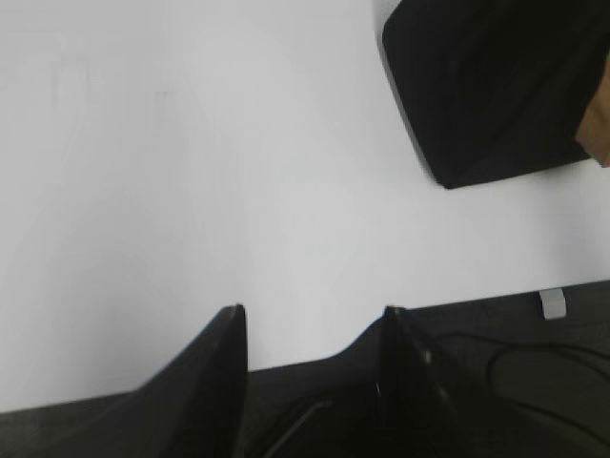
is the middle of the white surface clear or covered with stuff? the middle of the white surface is clear.
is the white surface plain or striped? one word plain
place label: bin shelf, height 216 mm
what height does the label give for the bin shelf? 216 mm
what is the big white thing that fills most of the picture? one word table
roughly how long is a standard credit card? about 8.5 cm
Can you measure the point at column 199, row 401 to the white table at column 191, row 191? Measure in millimeters. Leave out the unit. 278
